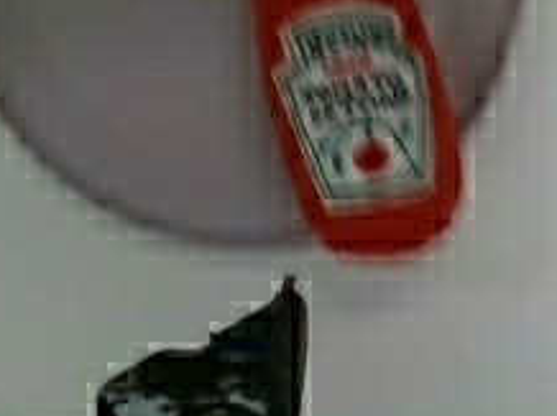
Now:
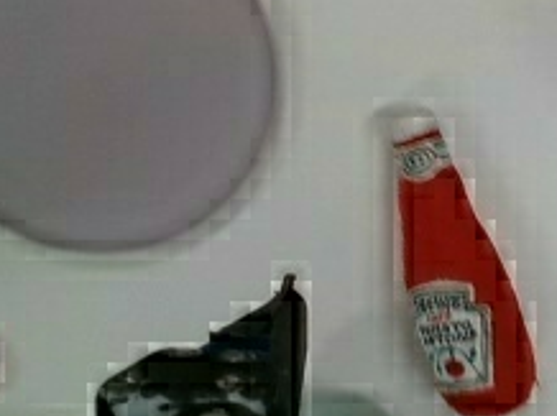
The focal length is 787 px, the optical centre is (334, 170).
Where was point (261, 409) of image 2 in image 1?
on the gripper
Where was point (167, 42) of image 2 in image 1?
out of view
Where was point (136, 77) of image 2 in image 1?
out of view
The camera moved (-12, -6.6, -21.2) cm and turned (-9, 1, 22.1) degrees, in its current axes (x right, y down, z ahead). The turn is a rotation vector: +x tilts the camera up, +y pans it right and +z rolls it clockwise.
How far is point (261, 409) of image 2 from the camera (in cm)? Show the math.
In image 1: it moves with the camera, so can't triangulate
Estimated depth ≈ 11.0 cm
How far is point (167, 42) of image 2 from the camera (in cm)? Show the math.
In image 1: out of view, so can't triangulate
Estimated depth ≈ 52.0 cm
